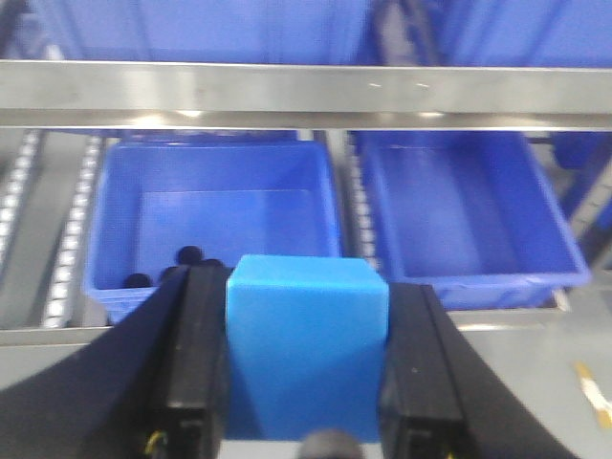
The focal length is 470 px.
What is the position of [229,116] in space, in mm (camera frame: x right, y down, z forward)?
(-82, -117, 593)

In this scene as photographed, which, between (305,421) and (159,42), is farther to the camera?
(159,42)

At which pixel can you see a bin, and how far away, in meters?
(219, 215), 0.977 meters

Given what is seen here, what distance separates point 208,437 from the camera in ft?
0.261

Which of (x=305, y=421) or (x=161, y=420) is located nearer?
(x=161, y=420)

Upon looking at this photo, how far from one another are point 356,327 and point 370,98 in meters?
0.461

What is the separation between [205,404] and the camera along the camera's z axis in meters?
0.076

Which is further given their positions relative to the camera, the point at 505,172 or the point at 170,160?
the point at 505,172

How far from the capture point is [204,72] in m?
0.545

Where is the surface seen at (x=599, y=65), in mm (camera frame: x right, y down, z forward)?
(350, -165, 546)

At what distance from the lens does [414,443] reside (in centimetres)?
7.5

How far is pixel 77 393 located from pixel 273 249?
0.832 m

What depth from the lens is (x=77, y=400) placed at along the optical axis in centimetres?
6.4

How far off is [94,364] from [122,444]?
13 mm

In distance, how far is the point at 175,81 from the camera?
0.540 metres

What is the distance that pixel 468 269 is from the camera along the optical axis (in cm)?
95.1

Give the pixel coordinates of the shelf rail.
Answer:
[307, 92]

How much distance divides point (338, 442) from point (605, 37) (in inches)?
23.00

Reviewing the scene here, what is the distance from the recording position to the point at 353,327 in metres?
0.096
